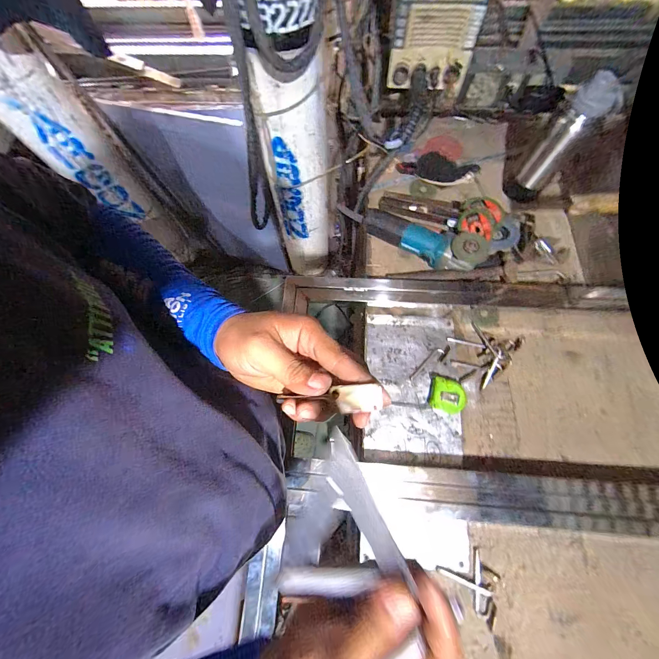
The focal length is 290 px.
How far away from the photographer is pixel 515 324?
24.73 inches

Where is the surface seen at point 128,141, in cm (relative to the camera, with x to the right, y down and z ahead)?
(-76.5, -71.6, 110.7)

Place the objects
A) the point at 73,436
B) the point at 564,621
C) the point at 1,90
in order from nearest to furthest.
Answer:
the point at 73,436
the point at 564,621
the point at 1,90

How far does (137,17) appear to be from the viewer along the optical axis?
119.3 centimetres

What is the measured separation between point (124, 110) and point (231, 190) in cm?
40.1

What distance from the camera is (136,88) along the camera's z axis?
1141mm

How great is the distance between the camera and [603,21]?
110.7cm

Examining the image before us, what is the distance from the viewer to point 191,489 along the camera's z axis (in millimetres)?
212

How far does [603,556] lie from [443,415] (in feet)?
1.07

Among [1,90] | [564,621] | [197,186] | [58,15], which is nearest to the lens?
[564,621]

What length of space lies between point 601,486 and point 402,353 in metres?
0.38

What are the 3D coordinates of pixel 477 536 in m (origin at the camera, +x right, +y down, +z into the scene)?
(0.262, 0.367, 0.516)

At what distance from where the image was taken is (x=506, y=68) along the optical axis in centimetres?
63.0

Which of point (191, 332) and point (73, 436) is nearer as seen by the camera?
point (73, 436)

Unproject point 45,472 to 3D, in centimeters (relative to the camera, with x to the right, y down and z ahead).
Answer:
(-14.0, 7.0, 14.3)

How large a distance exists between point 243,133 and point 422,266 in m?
0.71

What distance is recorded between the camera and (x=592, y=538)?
503mm

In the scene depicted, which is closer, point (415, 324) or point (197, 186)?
point (415, 324)

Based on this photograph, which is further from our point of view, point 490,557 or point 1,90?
point 1,90

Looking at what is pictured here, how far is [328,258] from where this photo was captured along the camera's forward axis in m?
1.53

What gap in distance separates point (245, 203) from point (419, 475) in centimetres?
120.0

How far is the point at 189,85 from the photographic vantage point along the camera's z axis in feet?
3.90

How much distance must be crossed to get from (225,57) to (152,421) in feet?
4.91
